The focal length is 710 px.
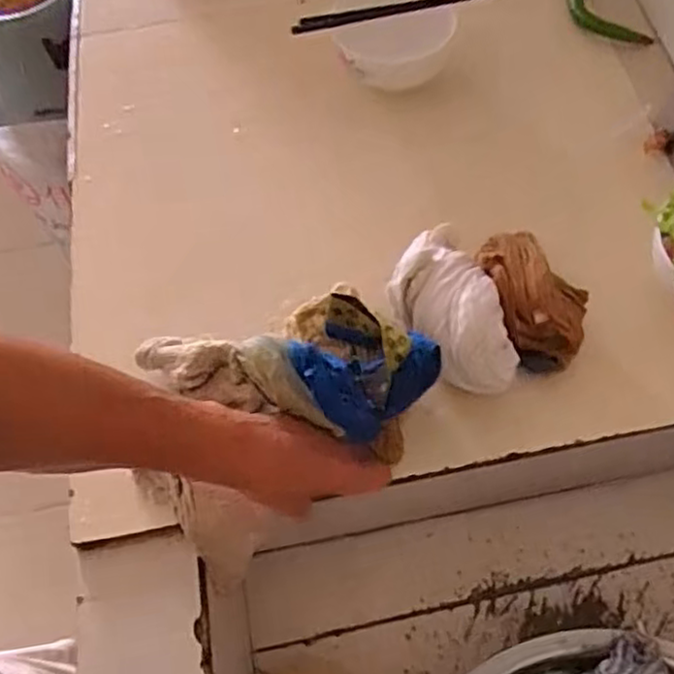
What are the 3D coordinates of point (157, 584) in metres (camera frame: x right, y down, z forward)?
(-0.139, 0.195, 0.566)

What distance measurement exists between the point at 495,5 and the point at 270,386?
0.486 m

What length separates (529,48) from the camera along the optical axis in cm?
74.6

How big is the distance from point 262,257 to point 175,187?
0.124 m

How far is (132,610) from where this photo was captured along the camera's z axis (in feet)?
1.838

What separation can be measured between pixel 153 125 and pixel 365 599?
0.544m

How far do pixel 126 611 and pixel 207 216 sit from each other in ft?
1.451

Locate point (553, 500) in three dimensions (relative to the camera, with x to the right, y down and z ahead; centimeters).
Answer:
(21.1, 16.0, 66.6)

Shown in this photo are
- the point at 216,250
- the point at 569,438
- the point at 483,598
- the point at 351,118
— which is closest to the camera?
the point at 569,438

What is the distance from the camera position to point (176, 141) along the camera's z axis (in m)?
0.789

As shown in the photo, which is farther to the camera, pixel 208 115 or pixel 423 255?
pixel 208 115

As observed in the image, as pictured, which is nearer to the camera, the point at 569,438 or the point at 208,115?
the point at 569,438

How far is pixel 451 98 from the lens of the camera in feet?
2.491

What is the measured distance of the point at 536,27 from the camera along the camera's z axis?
74.8cm

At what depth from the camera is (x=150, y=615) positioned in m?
0.557

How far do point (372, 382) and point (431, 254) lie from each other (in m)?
0.129

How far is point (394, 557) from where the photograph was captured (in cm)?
66.9

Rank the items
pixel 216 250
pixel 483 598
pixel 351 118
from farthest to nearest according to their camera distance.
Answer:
pixel 216 250
pixel 351 118
pixel 483 598

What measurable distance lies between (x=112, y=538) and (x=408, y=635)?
27.6 centimetres

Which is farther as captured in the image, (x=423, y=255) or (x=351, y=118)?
(x=351, y=118)

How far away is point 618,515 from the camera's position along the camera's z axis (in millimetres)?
652

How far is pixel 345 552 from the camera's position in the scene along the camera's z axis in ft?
2.229

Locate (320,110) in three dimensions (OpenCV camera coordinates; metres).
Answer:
(-0.016, -0.242, 0.769)
